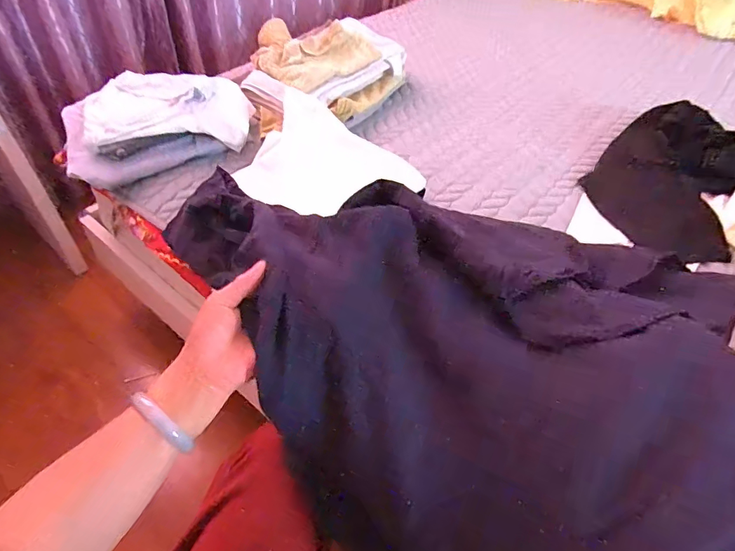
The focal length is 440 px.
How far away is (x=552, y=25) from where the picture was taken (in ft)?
4.556

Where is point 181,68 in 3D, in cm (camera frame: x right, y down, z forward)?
(-69.5, -77.3, 157.7)

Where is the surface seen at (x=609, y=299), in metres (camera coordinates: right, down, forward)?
(0.248, 0.024, 0.489)

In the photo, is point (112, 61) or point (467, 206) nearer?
point (467, 206)

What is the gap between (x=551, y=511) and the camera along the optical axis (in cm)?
42.7

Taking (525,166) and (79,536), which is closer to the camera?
(79,536)

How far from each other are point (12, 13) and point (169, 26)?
46.0cm

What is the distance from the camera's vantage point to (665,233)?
0.701 metres

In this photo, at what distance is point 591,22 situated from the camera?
4.655 ft

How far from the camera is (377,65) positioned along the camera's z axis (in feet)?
2.953

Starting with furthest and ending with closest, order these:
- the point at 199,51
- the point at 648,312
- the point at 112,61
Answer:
1. the point at 199,51
2. the point at 112,61
3. the point at 648,312

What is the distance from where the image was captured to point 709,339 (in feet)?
1.440

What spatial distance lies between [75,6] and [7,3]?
0.170 metres

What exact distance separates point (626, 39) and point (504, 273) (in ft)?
3.879

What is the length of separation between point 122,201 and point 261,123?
286mm

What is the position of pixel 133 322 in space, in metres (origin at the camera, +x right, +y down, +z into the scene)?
(-0.487, 0.098, 0.871)

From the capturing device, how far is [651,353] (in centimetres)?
43.4

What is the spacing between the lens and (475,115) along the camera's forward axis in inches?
37.31

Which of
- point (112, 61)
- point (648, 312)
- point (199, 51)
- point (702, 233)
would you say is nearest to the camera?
point (648, 312)

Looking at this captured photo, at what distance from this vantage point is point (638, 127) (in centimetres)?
85.0

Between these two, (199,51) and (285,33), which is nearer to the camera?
(285,33)

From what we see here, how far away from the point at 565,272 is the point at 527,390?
0.151 meters

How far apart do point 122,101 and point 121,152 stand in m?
0.106
